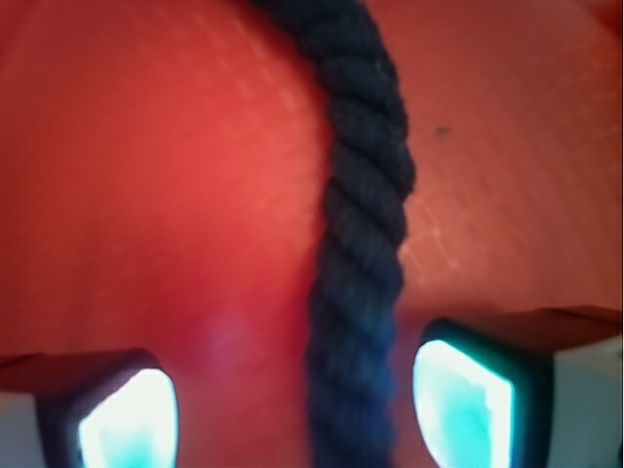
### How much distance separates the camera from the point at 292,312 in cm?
From the lens, the point at 292,312 is about 8.7 cm away.

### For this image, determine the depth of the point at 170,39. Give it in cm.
The camera is separated from the point at 170,39 by 9.0 cm.

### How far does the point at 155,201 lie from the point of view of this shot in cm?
The distance between the camera and the point at 155,201 comes out to 8.9 cm.

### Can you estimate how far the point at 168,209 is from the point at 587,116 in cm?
Going straight from the point at 587,116 to the point at 168,209 covers 12.3 cm.

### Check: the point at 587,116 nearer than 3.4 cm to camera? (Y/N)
N

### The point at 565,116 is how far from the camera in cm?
The point at 565,116 lies at roughly 8.5 cm from the camera.

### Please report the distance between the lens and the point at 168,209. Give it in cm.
Along the camera's viewing axis, the point at 168,209 is 8.9 cm out.

